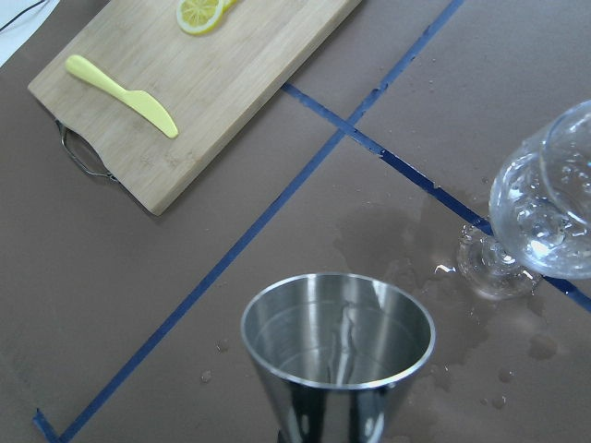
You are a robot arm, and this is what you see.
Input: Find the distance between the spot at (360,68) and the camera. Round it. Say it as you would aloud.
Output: forty-four centimetres
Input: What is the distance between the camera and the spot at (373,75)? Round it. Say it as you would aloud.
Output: forty-three centimetres
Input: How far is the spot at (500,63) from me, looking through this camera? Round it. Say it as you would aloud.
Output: forty-one centimetres
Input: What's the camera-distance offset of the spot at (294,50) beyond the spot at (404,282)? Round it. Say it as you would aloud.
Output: seven centimetres
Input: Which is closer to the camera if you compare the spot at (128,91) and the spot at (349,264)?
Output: the spot at (349,264)
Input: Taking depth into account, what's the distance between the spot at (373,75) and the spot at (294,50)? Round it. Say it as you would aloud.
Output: eight centimetres
